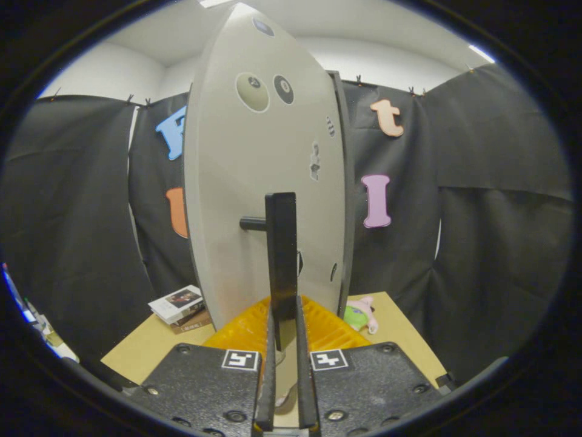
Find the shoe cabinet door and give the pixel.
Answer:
[252, 182]

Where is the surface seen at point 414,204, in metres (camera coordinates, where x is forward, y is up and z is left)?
(0.947, 0.090, -0.703)

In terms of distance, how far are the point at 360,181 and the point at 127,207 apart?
1.316 meters

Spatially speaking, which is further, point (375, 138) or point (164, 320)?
point (375, 138)

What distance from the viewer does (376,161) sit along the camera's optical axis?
36.90 inches

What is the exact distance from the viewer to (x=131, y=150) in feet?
2.677

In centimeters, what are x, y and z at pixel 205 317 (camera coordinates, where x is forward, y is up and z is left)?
(67.4, -48.9, 36.3)

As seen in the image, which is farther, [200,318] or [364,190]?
[364,190]

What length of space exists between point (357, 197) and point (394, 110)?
0.689 metres

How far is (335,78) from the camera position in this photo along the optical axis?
37.8 centimetres

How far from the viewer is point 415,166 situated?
91.6 cm

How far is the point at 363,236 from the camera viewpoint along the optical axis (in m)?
0.997

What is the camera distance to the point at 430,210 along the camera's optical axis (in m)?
0.935

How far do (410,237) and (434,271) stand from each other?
35.3cm

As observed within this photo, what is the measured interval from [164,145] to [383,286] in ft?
5.238

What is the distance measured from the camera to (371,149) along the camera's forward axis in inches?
36.58

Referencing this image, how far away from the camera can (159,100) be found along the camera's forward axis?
0.808 meters

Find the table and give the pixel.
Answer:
[143, 352]

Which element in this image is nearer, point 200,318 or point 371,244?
point 200,318
